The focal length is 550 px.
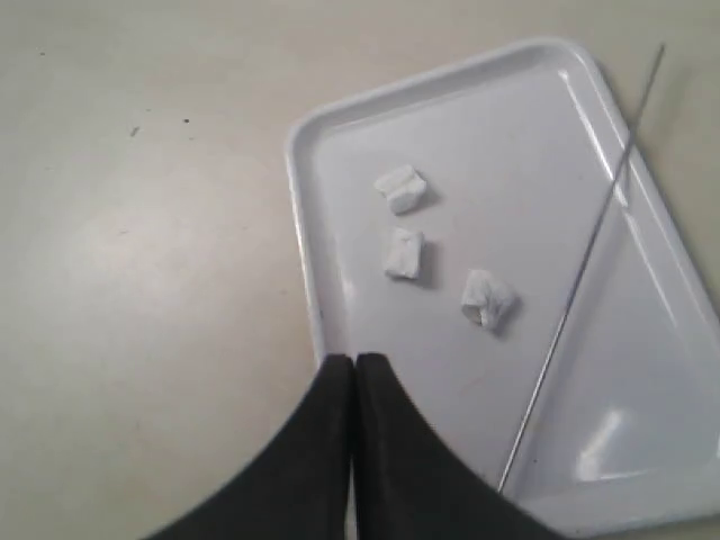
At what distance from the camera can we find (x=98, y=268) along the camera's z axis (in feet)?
1.200

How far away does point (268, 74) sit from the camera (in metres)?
0.394

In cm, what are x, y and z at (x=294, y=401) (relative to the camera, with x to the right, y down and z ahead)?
(-3.4, 8.3, 30.1)

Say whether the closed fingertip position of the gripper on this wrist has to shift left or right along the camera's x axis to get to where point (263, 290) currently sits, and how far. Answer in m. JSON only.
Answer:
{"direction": "left", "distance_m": 0.055}

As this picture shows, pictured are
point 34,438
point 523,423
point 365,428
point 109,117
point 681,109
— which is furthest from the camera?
point 109,117

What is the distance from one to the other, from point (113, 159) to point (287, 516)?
38.7cm

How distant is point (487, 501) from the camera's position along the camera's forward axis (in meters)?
0.067

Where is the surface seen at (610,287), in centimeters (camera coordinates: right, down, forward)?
(12.8, 2.0, 28.3)

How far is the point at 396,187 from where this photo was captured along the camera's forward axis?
0.326 metres

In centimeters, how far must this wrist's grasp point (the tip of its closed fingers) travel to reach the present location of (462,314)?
18.4

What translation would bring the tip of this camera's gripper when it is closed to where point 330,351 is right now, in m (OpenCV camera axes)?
(-0.014, 0.025, 0.185)

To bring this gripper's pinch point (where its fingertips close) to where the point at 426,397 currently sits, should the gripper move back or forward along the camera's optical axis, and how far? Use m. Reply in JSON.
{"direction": "forward", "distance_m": 0.164}

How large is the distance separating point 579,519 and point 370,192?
19.9 centimetres

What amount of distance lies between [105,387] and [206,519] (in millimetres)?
307

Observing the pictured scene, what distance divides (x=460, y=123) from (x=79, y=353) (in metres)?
0.274

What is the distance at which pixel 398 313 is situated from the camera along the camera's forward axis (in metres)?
0.304

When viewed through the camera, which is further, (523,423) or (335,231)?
(335,231)

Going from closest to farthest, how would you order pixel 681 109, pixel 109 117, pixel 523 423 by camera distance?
pixel 523 423 → pixel 681 109 → pixel 109 117

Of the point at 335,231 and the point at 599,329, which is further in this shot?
the point at 335,231

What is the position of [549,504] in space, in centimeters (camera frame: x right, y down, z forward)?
(8.7, 11.6, 25.3)

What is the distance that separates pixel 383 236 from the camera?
323 mm

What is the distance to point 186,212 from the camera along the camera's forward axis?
1.198ft

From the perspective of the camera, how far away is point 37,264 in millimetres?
379

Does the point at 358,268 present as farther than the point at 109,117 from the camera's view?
No

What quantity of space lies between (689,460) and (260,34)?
37.1 centimetres

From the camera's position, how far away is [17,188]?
16.16 inches

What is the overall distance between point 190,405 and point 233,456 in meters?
0.039
